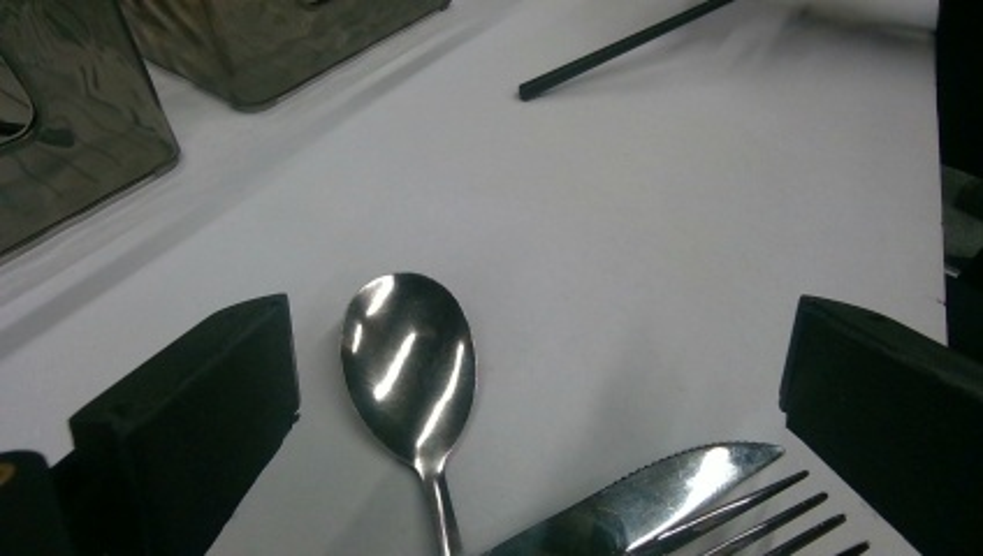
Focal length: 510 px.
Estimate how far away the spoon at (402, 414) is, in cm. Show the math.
True size: about 2.7 cm
Opposite edges: (360, 414), (467, 414)
Size in the image = 467 - 360 = 107 px
Depth = focal length * true size / size in the image = 510 * 2.7 / 107 = 12.9 cm
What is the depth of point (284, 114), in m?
0.208
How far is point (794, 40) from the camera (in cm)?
31.6
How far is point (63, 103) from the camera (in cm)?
14.2
